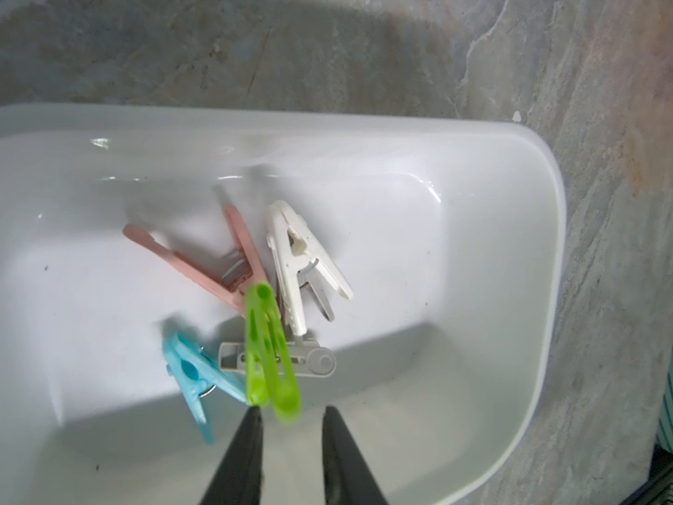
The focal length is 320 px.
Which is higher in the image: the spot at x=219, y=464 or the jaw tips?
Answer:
the jaw tips
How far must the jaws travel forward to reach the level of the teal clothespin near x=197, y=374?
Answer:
4.8 cm
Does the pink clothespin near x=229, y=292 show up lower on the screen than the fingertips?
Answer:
no
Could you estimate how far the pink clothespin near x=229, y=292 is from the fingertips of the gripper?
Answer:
6.8 cm
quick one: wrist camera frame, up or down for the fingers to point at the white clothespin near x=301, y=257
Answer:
up
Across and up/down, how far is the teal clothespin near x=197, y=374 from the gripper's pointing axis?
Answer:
4.7 cm to the left and 3.8 cm down
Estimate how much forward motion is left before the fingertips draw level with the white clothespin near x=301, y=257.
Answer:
6.7 cm
